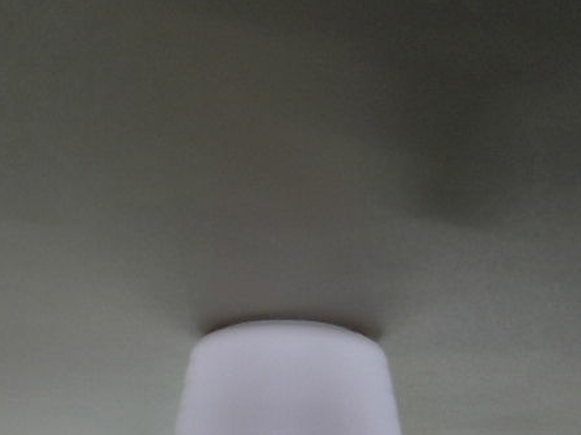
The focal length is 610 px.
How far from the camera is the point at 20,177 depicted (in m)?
0.09

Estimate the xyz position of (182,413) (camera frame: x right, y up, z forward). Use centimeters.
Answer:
(-2.9, -5.2, 15.8)

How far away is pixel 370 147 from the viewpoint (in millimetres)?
86

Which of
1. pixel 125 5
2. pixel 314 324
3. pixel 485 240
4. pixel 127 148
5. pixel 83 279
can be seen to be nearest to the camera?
pixel 125 5

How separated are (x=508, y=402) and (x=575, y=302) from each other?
163mm

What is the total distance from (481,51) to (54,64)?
0.05 meters

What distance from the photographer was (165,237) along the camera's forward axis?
0.373 ft

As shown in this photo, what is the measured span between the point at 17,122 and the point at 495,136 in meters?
0.06

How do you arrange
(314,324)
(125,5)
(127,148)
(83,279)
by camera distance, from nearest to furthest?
1. (125,5)
2. (127,148)
3. (83,279)
4. (314,324)

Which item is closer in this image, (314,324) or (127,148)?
(127,148)

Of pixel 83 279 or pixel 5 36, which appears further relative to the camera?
pixel 83 279

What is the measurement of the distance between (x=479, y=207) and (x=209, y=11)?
0.194 feet

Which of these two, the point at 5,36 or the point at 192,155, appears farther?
the point at 192,155

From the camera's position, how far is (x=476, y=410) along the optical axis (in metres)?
0.32

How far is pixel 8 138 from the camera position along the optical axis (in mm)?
83

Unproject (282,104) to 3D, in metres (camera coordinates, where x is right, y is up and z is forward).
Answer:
(-0.001, 0.014, 0.077)

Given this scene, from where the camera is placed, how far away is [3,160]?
3.45 inches

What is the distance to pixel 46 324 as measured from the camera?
0.17 m

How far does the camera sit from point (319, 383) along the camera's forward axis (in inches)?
5.83

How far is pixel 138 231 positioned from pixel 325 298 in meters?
0.05

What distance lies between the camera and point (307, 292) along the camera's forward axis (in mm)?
142

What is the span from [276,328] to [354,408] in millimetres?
28

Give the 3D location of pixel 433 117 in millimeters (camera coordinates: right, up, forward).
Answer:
(18, 13, 79)
